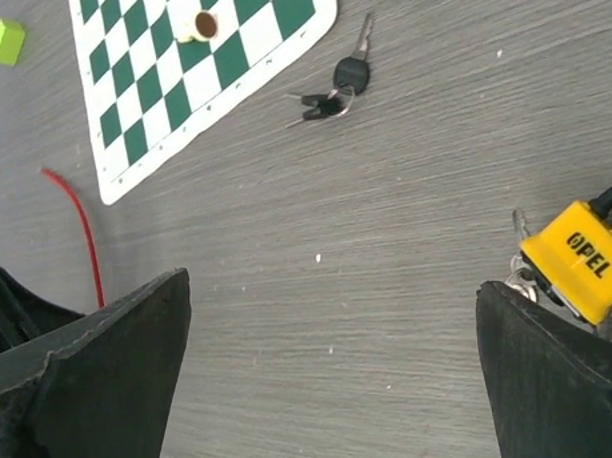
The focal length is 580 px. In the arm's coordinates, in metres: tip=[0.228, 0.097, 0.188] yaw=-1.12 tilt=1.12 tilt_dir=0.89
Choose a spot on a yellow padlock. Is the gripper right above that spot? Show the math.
Yellow padlock: at (582, 254)
Where the gripper would land: (549, 276)
Error right in the picture ≈ 0.014 m
Error up in the picture ≈ 0.010 m
Picture right, in the arm's axes = (cos(yaw), sin(yaw)) = (cos(-1.12), sin(-1.12)) = (0.436, -0.900)
Picture up, in the arm's axes = (-sin(yaw), cos(yaw)) = (0.900, 0.436)
Move = error right · picture right + error up · picture up = 0.014 · (0.436, -0.900) + 0.010 · (0.900, 0.436) = (0.015, -0.008) m
New position = tip + move = (0.228, 0.097) + (0.015, -0.008) = (0.243, 0.089) m
Length of the move = √(0.015² + (-0.008)²) = 0.017 m
Lined up (within 0.02 m)? 0.017 < 0.02, so yes
